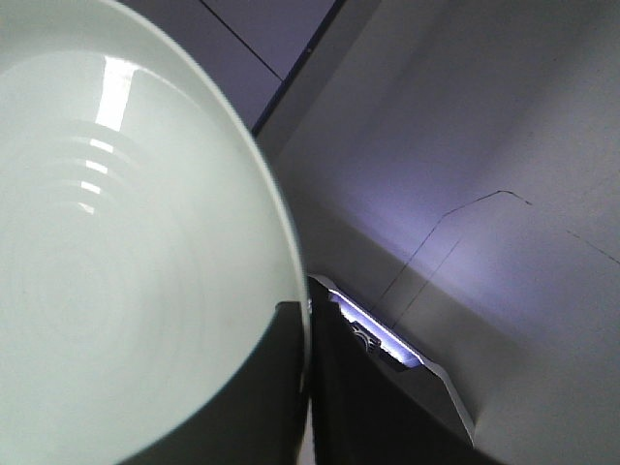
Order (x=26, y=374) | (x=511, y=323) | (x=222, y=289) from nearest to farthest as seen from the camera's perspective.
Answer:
(x=222, y=289)
(x=26, y=374)
(x=511, y=323)

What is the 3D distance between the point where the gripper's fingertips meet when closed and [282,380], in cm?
4.1

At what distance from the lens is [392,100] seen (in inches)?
43.55

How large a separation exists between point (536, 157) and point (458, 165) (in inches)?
6.26

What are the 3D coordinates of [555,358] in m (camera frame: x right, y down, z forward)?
(0.504, 0.293, 0.981)

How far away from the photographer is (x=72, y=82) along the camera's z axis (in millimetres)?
147

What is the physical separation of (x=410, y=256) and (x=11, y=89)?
3.227ft

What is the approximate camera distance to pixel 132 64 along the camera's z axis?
5.57 inches

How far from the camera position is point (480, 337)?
3.319 ft

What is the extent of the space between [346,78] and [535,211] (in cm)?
51.9

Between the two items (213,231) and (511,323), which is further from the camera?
(511,323)

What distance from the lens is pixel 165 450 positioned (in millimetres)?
59

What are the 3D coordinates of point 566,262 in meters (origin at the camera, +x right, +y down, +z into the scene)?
(0.532, 0.096, 0.992)

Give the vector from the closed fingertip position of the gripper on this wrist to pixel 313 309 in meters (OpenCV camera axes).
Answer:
(0.001, -0.008, -0.011)

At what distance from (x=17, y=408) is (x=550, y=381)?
1049 mm

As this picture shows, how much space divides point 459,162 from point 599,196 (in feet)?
0.934

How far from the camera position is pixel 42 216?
154 millimetres

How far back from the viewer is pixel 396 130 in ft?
3.588

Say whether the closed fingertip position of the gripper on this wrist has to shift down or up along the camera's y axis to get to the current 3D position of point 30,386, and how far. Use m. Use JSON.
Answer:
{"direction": "down", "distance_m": 0.027}

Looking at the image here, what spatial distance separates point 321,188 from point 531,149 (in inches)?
18.40

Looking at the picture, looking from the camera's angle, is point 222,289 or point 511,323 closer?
point 222,289

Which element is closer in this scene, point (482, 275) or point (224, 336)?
point (224, 336)

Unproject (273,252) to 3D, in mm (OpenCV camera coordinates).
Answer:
(-10, 10, 135)

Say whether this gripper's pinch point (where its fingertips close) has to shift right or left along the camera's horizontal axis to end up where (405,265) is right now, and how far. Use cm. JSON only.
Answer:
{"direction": "right", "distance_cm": 21.7}

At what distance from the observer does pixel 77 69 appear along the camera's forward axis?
0.145 m

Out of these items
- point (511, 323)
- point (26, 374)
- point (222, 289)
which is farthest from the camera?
point (511, 323)

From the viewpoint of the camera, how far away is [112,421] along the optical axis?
0.152 m
